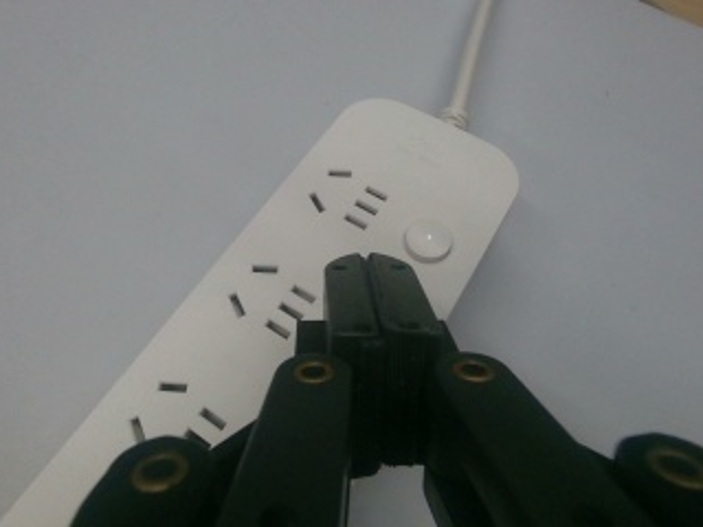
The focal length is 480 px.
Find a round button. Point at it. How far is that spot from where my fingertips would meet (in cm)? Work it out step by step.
Where the fingertips would meet: pixel (351, 291), depth ≈ 11.2 cm
Round button: pixel (429, 238), depth ≈ 14.4 cm
Forward = object depth − fingertip depth = 14.4 − 11.2 = 3.2 cm
Right of the fingertips ≈ 2.6 cm
Down from the fingertips ≈ -1.4 cm
Total distance = √(forward² + right² + down²) = √(3.2² + 2.6² + (-1.4)²) = 4.4 cm
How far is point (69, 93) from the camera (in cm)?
21.8
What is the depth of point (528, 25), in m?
0.232
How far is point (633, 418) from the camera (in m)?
0.152
